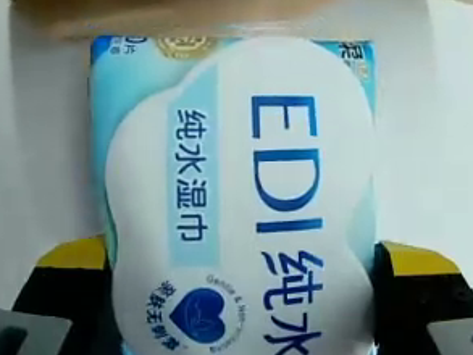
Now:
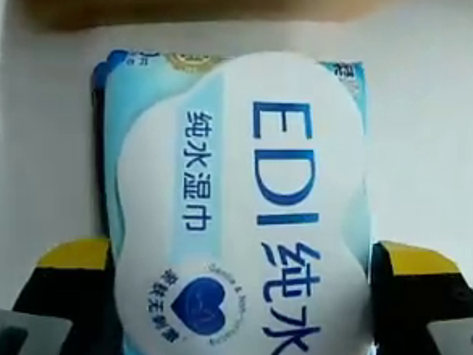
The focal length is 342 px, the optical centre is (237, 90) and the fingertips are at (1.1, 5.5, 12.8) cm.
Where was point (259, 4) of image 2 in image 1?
[222, 15]
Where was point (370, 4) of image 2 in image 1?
[316, 8]
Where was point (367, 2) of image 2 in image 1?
[313, 7]
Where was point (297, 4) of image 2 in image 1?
[251, 13]
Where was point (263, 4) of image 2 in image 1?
[226, 14]
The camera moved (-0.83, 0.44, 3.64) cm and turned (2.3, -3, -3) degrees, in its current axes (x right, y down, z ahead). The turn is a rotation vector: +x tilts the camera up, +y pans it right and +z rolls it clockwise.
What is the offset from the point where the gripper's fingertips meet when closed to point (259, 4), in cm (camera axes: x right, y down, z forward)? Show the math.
In image 1: (222, 15)
Lens distortion: small
Without the rotation = (222, 15) rotated by (-2.3, 3, 3) degrees = (244, 29)
Shift in y = 29 - 4 = 25 px
Pixels from centre = 29 - 90 = -61 px
Depth = (focal length × move down - pixels from centre × move ahead) / shift = (342 × 0.44 - (-61) × 3.64) / 25 = (150.48 - (-222.04)) / 25 = 372.52 / 25 = 14.9 cm
Right of the camera ≈ 0.9 cm
Down from the camera ≈ -3.9 cm
Offset = (right, down, depth) - fingertips = (0.9, -3.9, 14.9) - (1.1, 5.5, 12.8) = (-0.2, -9.4, 2.1) cm
If I closed now, would that point be between the fingertips? no
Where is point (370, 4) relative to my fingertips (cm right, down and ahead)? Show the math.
In image 1: (316, 8)
Lens distortion: too large to triangulate
Depth ≈ 15.3 cm
Right of the camera ≈ 6.4 cm
Down from the camera ≈ -4.2 cm
Offset = (right, down, depth) - fingertips = (6.4, -4.2, 15.3) - (1.1, 5.5, 12.8) = (5.3, -9.7, 2.5) cm
If I closed now, would that point be between the fingertips? no
